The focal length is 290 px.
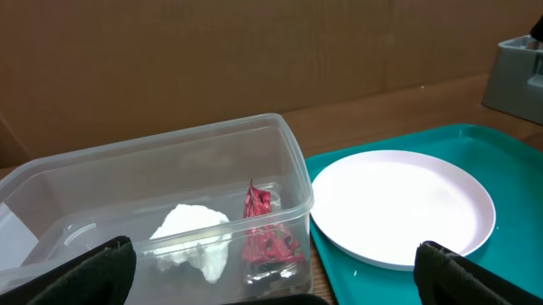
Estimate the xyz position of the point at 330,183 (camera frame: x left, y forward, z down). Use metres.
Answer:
(-0.074, 0.364, 0.039)

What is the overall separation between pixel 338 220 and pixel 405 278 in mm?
86

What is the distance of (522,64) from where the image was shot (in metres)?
0.452

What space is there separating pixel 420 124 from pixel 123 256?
50.4 cm

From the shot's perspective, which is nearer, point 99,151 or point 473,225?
point 473,225

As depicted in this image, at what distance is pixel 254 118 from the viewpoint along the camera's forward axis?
1.151 feet

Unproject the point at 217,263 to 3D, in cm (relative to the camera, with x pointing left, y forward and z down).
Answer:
(4.1, 22.4, 8.4)

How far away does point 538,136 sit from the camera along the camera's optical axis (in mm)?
409

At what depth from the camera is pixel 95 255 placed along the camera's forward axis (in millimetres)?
78

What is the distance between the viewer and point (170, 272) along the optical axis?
0.726 feet

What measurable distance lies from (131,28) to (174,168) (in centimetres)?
30.4

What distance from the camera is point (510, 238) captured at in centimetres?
27.1

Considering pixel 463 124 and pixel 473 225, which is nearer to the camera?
pixel 473 225

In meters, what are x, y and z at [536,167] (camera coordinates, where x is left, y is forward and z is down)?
(-0.322, 0.346, 0.019)

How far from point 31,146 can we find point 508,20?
102.8cm

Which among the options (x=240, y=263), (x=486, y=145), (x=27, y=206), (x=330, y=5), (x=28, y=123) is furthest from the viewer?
(x=28, y=123)

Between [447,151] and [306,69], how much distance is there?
30.0cm

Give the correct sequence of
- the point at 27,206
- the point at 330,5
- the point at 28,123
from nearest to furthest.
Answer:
the point at 27,206
the point at 330,5
the point at 28,123

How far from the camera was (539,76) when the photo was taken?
43.5 cm

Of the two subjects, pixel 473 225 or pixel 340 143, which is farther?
pixel 340 143

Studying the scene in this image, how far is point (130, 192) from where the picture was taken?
38.1cm

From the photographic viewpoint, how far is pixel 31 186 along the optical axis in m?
0.338

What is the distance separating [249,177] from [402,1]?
1.482 feet
